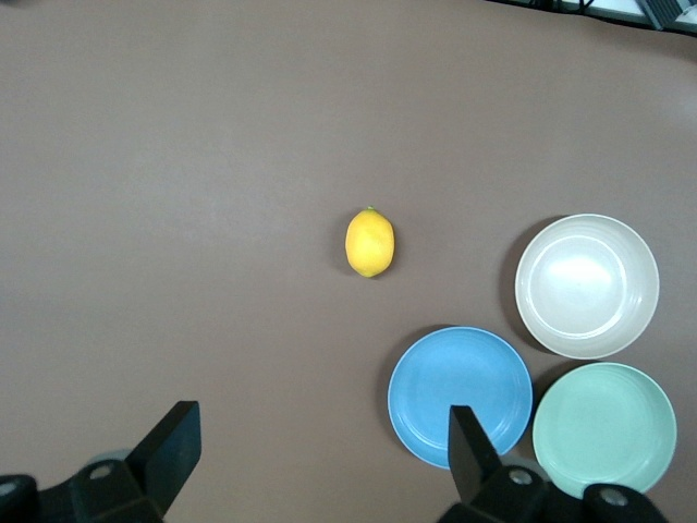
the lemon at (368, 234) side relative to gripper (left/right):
Right
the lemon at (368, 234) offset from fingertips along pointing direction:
36.8 centimeters
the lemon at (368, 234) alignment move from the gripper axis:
Right: 3.0 centimeters; up: 6.9 centimeters
